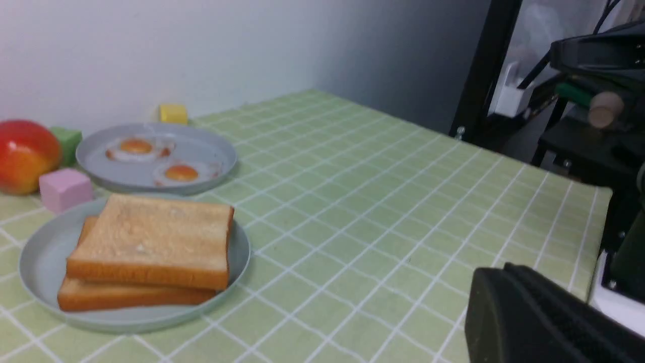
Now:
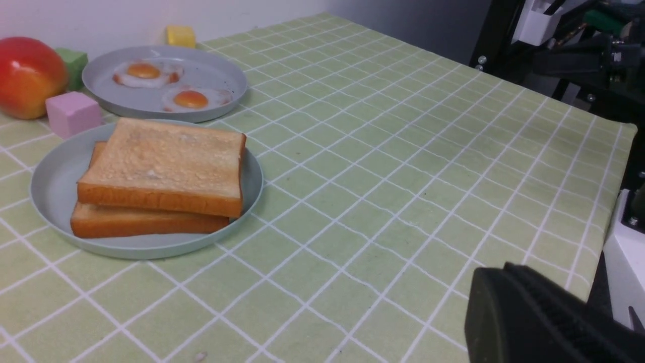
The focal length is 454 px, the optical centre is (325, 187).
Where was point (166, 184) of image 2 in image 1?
[154, 256]
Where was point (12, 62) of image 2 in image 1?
[9, 143]
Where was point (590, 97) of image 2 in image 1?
[566, 162]
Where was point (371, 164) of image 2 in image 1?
[356, 231]
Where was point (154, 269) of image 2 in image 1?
[140, 342]
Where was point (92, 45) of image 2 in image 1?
[88, 123]
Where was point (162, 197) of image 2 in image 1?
[149, 270]
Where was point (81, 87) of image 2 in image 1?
[75, 164]
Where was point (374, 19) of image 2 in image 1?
[358, 93]
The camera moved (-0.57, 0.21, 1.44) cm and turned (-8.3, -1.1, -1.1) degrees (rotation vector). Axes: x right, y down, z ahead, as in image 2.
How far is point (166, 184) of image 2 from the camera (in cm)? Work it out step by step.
Same point in image 1: (154, 256)
Lens distortion: small
With the camera's turn undone = (154, 256) rotated by (8.3, 1.1, 1.1) degrees = (165, 186)
Parallax in y = 186 - 184 = 2 px, too small to triangulate
Estimated depth ≈ 34.6 cm
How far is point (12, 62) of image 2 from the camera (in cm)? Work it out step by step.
Same point in image 1: (9, 143)
Lens distortion: small
With the camera's turn undone = (9, 143) rotated by (8.3, 1.1, 1.1) degrees = (15, 70)
Parallax in y = 70 - 62 = 8 px, too small to triangulate
Estimated depth ≈ 42.0 cm
